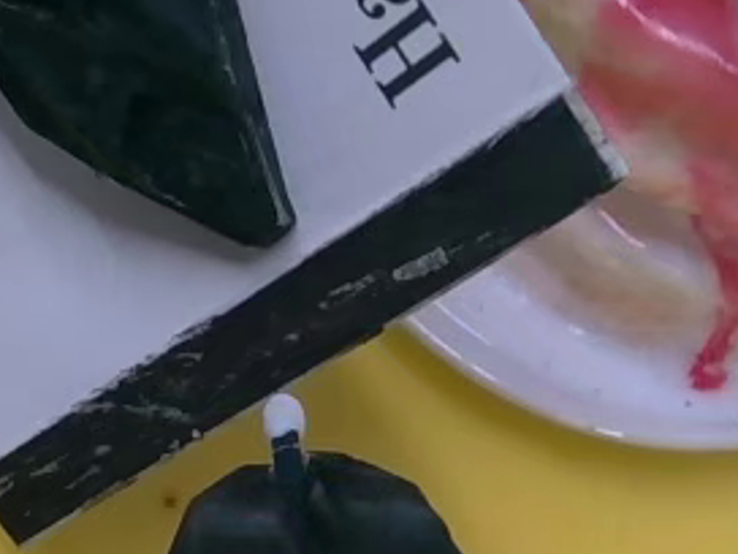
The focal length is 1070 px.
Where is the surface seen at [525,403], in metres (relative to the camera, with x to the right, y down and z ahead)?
(0.026, 0.022, 0.186)

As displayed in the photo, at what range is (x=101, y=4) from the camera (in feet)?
0.37

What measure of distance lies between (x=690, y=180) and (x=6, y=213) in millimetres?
105

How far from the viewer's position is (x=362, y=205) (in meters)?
0.12

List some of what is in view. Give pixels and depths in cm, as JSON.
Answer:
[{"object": "match", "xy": [283, 425], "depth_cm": 10.4}, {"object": "black striking strip", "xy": [313, 338], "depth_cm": 12.0}]

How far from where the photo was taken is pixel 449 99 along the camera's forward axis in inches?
4.43

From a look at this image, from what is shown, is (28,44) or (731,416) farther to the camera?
(731,416)

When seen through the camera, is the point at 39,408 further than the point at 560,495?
No

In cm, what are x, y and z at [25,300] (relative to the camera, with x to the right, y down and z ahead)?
(-4.2, 0.3, 12.4)

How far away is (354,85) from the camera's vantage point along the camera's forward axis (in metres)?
0.12

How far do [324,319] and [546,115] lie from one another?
1.25 inches

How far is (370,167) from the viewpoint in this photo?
115 millimetres

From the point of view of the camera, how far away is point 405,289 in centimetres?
11.9

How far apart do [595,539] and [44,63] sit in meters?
0.12

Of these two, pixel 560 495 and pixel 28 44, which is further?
pixel 560 495

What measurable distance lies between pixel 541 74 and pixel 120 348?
0.06 m

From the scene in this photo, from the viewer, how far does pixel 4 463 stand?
0.405 ft

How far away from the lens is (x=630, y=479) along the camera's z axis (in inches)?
7.72
